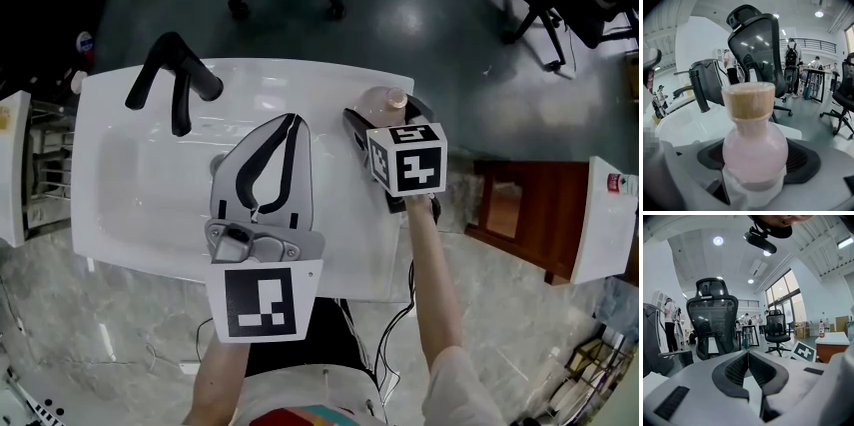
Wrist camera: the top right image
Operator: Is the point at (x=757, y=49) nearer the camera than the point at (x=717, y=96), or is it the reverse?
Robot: The closer one is the point at (x=757, y=49).
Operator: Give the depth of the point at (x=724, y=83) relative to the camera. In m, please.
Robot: 1.34 meters, roughly.
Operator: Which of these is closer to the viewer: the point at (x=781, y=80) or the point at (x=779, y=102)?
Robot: It looks like the point at (x=781, y=80) is nearer.
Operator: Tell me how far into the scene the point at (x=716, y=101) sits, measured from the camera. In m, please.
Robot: About 1.24 meters.
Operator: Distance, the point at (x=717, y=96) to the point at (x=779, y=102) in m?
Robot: Just about 1.35 meters.
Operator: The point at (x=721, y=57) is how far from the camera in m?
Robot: 2.05 meters or so.
